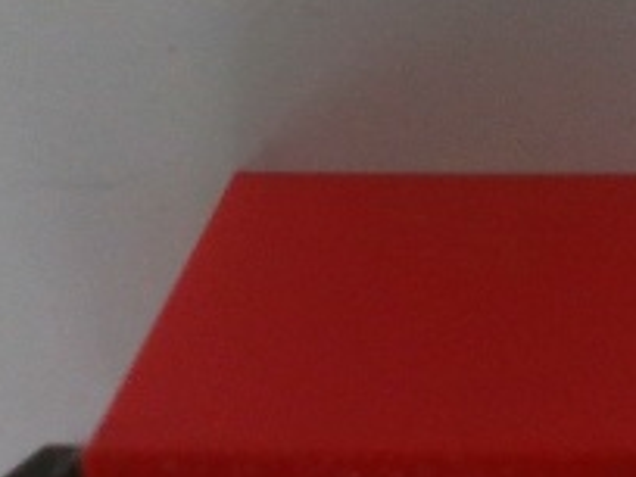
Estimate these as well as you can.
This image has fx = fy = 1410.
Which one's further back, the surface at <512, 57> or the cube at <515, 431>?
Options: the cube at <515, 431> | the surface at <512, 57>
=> the surface at <512, 57>
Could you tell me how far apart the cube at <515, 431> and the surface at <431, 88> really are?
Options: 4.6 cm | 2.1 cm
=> 4.6 cm
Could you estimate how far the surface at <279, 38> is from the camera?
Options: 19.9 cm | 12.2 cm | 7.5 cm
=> 12.2 cm
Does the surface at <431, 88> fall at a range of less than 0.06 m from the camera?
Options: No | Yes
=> No
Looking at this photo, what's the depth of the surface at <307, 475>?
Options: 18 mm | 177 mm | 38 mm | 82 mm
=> 82 mm
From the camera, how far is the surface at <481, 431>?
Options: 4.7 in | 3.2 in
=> 3.2 in
